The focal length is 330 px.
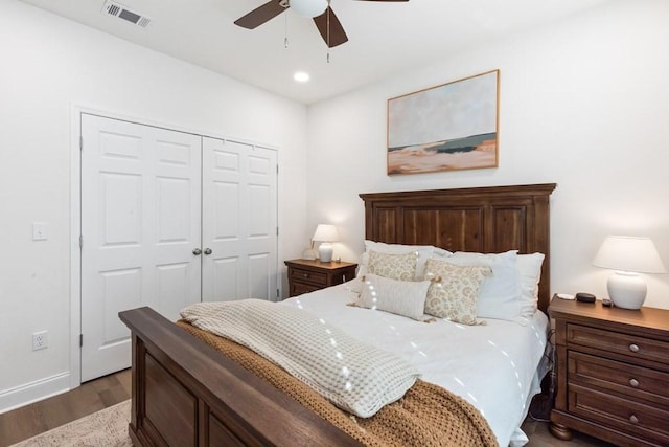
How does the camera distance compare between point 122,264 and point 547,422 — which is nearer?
point 547,422

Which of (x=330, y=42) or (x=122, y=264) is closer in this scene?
(x=330, y=42)

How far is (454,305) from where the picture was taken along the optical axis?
2.06 metres

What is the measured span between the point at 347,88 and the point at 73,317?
3.31 metres

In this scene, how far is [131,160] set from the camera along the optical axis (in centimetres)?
276

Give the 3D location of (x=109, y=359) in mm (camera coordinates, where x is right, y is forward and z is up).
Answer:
(-1860, 2686, -1122)

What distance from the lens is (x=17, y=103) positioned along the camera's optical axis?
2.25 metres

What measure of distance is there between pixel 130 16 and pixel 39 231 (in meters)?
1.70

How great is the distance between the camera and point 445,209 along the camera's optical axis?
114 inches

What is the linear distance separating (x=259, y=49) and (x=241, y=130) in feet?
3.04

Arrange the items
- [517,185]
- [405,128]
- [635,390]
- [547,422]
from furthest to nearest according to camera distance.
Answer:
[405,128] → [517,185] → [547,422] → [635,390]

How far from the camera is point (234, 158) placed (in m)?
3.48

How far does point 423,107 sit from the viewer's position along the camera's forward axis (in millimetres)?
3076

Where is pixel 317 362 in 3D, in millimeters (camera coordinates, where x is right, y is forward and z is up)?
(-66, 1246, -533)

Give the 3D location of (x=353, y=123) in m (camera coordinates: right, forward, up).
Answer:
(0.22, 3.70, 1.14)

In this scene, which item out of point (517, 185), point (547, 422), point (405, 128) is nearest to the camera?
point (547, 422)

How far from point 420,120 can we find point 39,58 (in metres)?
3.04

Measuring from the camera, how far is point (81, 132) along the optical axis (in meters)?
2.50

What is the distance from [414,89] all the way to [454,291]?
6.70 ft

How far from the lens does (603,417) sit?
6.00 feet

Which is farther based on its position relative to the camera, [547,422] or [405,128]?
[405,128]

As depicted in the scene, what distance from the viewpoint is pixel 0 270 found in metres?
2.20

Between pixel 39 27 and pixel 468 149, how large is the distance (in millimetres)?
3389
